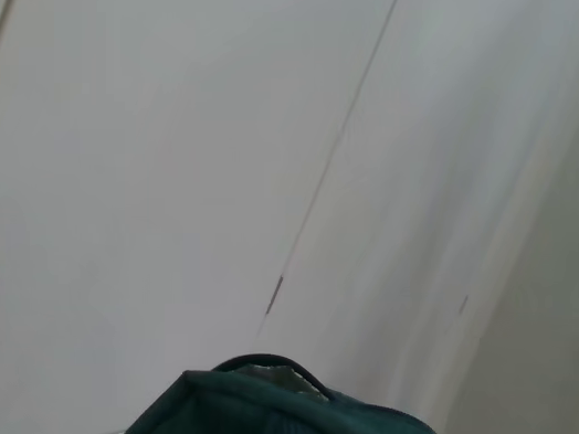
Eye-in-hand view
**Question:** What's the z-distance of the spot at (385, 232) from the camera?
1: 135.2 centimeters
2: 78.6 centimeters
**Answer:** 2

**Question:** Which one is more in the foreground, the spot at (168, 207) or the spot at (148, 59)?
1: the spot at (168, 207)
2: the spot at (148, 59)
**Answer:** 2

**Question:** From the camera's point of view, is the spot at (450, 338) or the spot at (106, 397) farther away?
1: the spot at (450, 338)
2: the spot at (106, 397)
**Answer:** 1

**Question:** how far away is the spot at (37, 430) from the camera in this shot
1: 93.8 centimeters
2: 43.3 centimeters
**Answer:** 2

